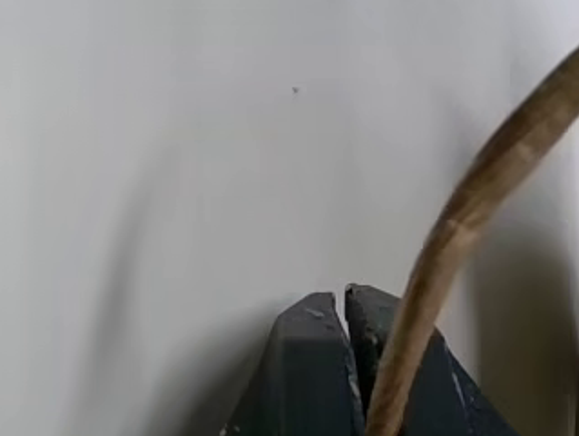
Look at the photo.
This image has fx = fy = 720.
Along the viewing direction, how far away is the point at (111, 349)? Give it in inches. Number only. 3.3
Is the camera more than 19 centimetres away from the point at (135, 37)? no
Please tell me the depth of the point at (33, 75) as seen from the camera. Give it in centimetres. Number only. 8.3
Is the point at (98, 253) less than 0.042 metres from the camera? no
